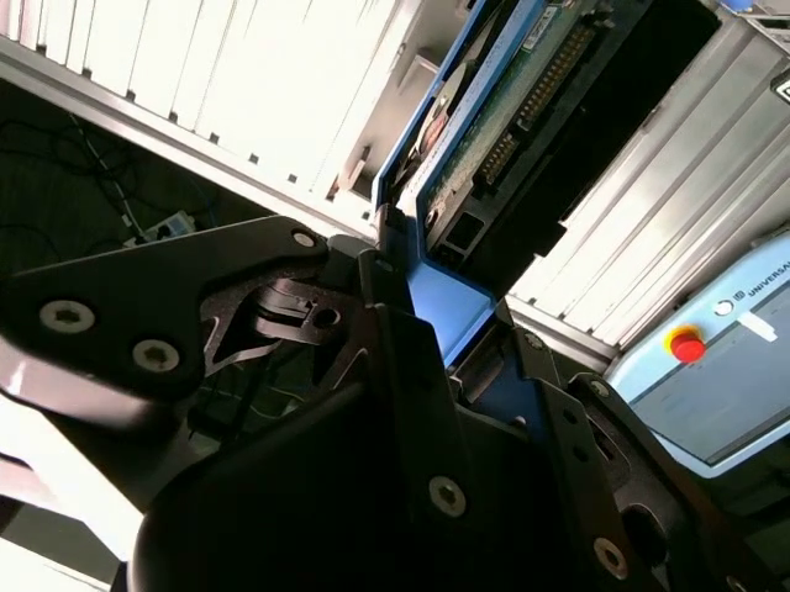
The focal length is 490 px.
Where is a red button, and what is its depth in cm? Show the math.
Location: (686, 345)
Opposite edges: (676, 335), (699, 359)
Size in pixels = √((699 − 676)² + (359 − 335)²) = 33 px
Real size ≈ 3.2 cm
Depth = focal length × real size / size in pixels = 490 × 3.2 / 33 = 47.5 cm
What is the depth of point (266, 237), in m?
0.103
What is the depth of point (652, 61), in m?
0.099
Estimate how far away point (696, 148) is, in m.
0.433
